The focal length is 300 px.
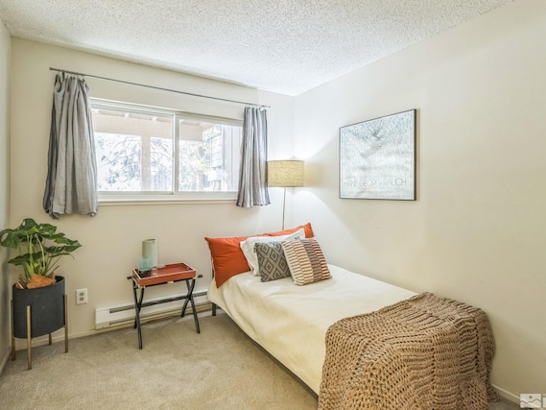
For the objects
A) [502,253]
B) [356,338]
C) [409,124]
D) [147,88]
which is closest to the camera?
[356,338]

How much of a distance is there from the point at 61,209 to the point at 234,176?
5.33 feet

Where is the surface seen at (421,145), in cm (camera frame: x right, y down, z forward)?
(113, -45, 228)

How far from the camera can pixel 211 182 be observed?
10.6 ft

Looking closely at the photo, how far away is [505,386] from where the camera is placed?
1.83m

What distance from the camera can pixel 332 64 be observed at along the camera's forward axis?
274cm

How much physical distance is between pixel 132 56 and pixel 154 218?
1.44 metres

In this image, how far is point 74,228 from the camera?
2.48 m

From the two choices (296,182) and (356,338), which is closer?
(356,338)

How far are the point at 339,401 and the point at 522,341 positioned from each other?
3.95ft

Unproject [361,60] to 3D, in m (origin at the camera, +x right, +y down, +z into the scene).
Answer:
(0.78, -1.27, 2.63)

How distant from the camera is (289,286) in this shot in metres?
2.33

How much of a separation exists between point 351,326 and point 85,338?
87.3 inches

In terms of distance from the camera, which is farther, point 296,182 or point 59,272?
point 296,182

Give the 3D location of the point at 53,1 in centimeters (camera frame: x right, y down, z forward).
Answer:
(-137, -127, 185)

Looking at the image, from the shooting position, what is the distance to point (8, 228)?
87.6 inches

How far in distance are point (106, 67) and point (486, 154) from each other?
3017mm

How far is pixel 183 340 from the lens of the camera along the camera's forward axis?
97.0 inches

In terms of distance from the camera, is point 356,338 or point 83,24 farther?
point 83,24

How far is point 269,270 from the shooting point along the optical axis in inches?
98.8

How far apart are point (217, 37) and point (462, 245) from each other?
2312mm

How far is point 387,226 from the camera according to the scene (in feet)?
8.35

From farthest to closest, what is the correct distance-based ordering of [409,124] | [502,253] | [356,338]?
[409,124]
[502,253]
[356,338]
